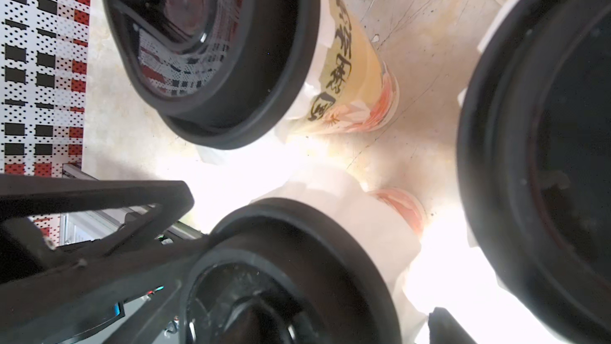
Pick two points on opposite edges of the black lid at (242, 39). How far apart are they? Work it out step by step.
Actual size ~ 7.2 cm
Opposite edges: (115, 39), (315, 39)
Size in pixels = 315 - 115 = 200 px
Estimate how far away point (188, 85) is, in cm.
9.0
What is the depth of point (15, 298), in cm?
7.3
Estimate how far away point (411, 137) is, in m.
0.242
